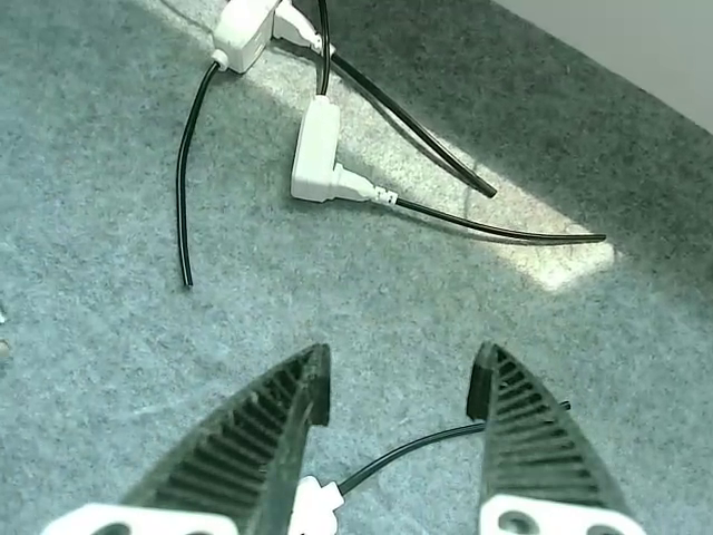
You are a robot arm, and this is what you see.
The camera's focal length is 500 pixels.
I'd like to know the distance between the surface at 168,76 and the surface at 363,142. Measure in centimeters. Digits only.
12.0
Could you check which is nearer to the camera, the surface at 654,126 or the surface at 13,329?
surface at 13,329
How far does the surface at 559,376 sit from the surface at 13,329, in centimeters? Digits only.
28.9
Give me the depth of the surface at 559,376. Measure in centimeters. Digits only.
27.8
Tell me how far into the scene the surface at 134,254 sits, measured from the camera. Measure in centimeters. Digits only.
27.1
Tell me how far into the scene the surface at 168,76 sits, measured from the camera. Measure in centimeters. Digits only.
29.6
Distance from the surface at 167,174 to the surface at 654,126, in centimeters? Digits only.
29.8
